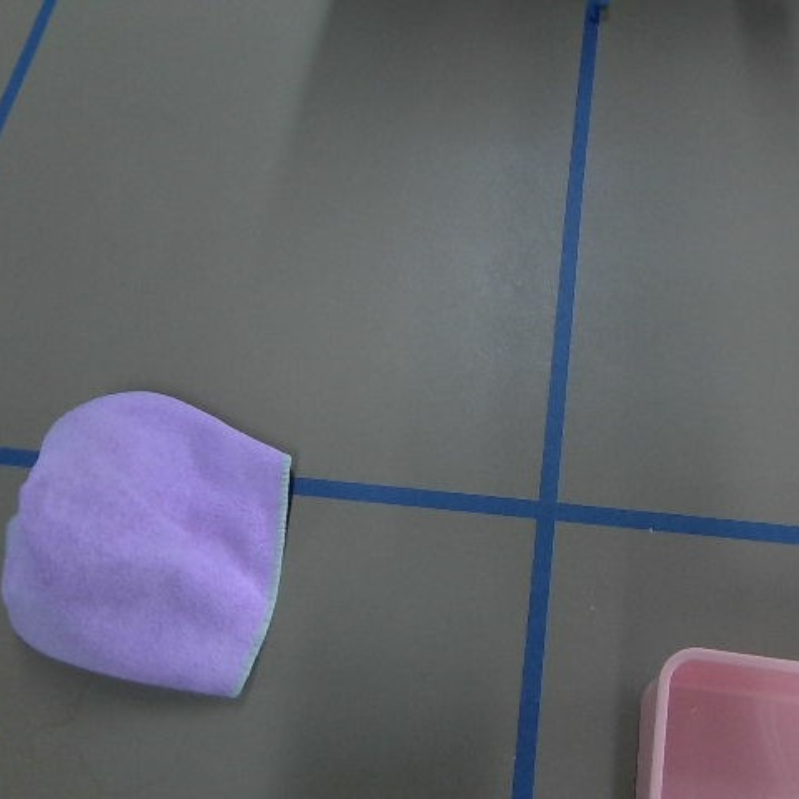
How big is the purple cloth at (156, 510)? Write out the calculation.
True size ≈ 14.4 cm
Endpoints: (111, 675), (185, 405)
Size in pixels = sqrt((185 - 111)^2 + (675 - 405)^2) = 280 px
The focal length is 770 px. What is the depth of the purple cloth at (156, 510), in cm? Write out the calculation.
Depth = focal length * true size / size in pixels = 770 * 14.4 / 280 = 39.6 cm
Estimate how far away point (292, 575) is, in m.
0.416
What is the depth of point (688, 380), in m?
0.448
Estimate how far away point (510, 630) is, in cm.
40.1
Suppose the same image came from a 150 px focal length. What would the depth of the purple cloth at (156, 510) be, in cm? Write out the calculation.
Depth = focal length * true size / size in pixels = 150 * 14.4 / 280 = 7.7 cm
